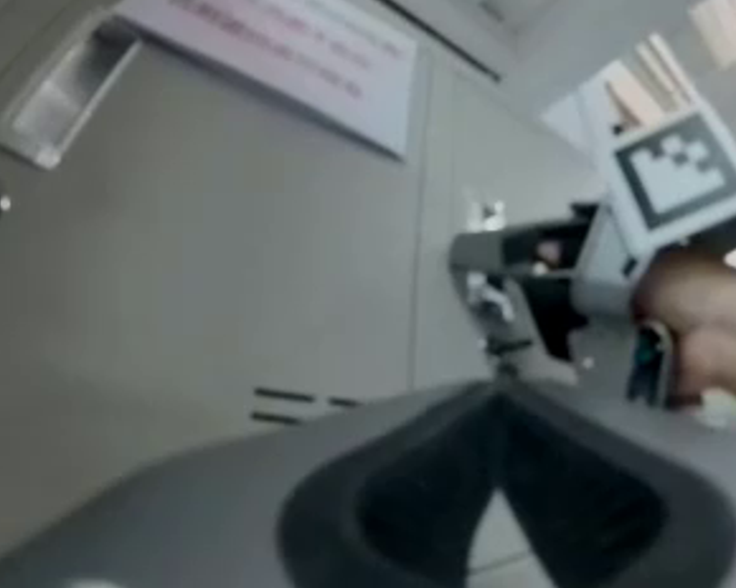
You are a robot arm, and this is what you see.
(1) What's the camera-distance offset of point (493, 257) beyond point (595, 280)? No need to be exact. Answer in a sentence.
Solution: The gap is 0.07 m.
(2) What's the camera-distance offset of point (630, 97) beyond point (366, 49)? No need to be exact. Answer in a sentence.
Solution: The gap is 2.87 m.
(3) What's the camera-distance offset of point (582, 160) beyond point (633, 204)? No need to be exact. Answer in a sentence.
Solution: The gap is 0.30 m.
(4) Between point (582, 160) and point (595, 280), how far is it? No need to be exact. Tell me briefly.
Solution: Approximately 0.38 m.
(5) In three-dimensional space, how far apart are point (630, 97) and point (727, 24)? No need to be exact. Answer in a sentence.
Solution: I get 1.63 m.
